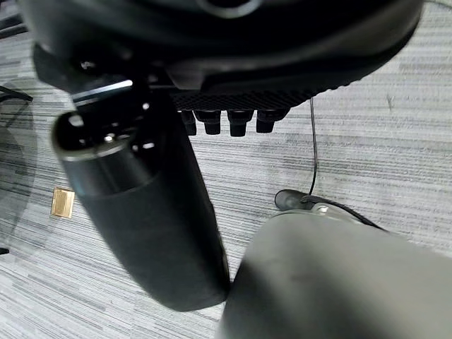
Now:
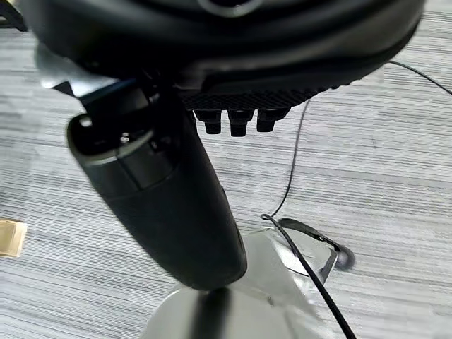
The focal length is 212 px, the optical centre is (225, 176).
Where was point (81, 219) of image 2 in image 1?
hidden
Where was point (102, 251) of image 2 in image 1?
hidden
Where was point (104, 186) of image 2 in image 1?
on the gripper
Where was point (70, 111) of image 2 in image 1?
hidden
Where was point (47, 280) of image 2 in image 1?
[91, 236]
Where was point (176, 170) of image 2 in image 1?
on the gripper
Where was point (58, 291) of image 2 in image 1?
[99, 244]
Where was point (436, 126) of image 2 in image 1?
out of view
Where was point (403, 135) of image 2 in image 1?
[429, 90]
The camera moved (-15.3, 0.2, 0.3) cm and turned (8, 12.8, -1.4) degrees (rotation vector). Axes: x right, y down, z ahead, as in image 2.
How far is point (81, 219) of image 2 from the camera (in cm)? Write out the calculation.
Match in image 1: hidden, so can't triangulate
Depth ≈ 69.8 cm
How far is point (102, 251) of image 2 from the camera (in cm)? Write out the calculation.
Match in image 1: hidden, so can't triangulate
Depth ≈ 66.9 cm
